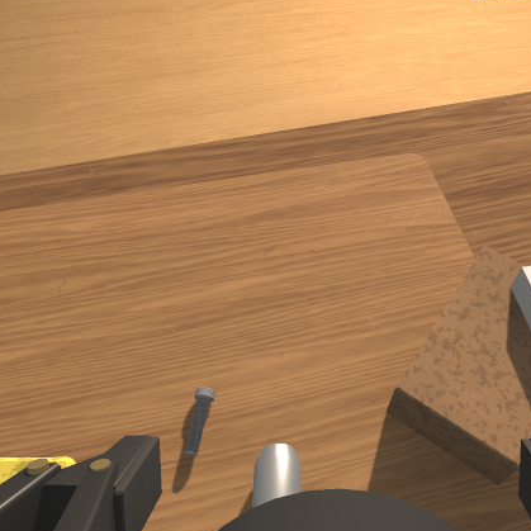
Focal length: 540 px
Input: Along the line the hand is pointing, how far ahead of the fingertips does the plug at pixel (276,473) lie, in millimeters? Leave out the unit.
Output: 66
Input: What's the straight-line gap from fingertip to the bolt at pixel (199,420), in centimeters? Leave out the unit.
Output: 11.5
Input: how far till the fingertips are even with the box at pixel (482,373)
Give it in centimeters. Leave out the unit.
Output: 9.2
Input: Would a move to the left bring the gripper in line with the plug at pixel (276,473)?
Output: yes
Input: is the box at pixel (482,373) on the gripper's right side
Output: yes
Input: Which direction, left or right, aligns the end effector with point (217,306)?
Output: left
